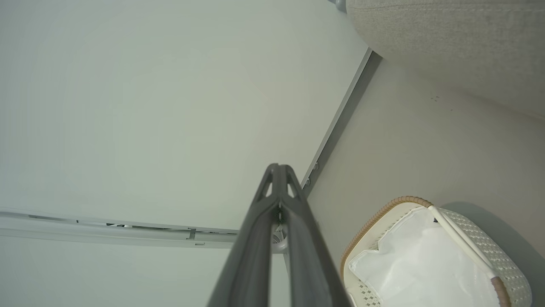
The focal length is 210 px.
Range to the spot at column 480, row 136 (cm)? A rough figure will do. About 39 cm.
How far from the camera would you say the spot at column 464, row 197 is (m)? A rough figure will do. About 0.40 m.
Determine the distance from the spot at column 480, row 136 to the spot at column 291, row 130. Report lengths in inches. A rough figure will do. About 19 in.
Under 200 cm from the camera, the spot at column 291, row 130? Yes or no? Yes.
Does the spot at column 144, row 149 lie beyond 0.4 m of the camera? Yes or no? Yes.
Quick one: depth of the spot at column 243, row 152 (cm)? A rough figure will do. About 76 cm.
